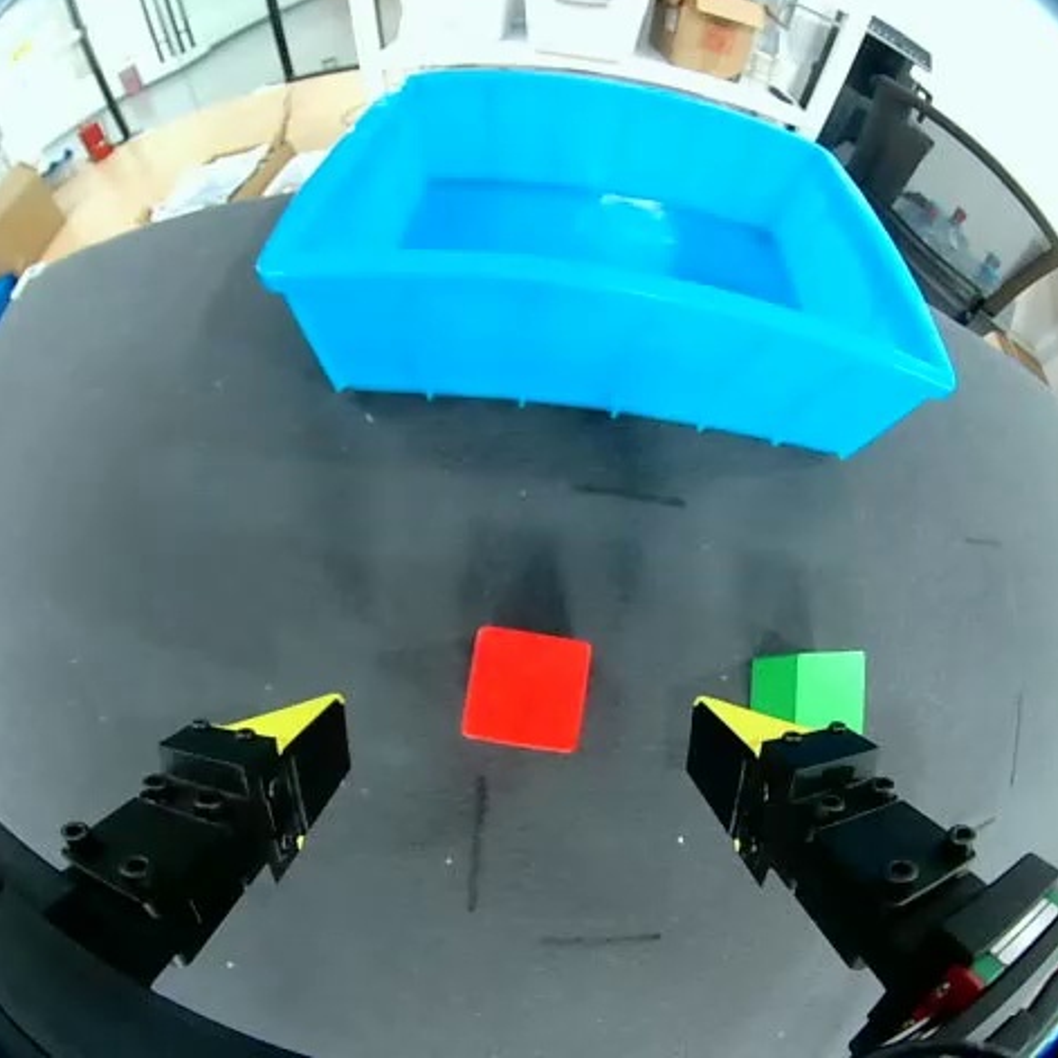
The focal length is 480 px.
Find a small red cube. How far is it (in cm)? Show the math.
Pixel: (526, 697)
Endpoints: (471, 680), (584, 699)
Apparent span = √((584 − 471)² + (699 − 680)²) = 115 px
True span ≈ 2.9 cm
Distance = focal length × true span ÷ apparent span = 480 × 2.9 ÷ 115 = 12.1 cm
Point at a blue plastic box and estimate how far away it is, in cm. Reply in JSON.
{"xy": [526, 236], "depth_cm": 19.8}
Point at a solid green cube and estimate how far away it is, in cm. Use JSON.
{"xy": [805, 688], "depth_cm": 11.9}
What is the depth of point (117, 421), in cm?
16.2
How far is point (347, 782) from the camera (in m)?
0.131
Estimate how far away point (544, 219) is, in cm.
20.3
